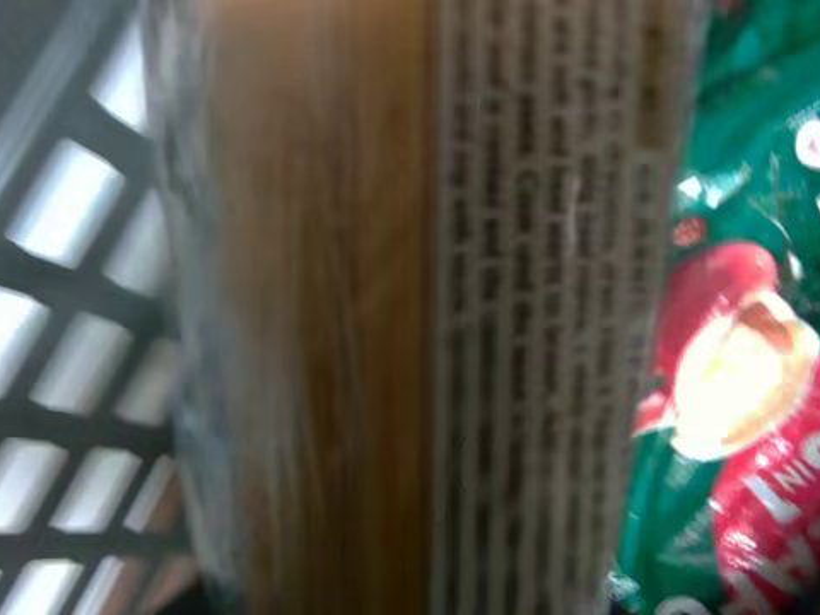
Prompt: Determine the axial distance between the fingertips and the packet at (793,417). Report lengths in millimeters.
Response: Roughly 64 millimeters

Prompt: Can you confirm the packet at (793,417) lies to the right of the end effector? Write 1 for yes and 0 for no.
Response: 1

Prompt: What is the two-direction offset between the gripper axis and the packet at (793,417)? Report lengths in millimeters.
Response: Right: 119 millimeters; down: 30 millimeters

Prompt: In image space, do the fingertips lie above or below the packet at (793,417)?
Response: Below

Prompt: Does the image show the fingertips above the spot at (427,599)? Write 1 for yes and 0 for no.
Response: 1

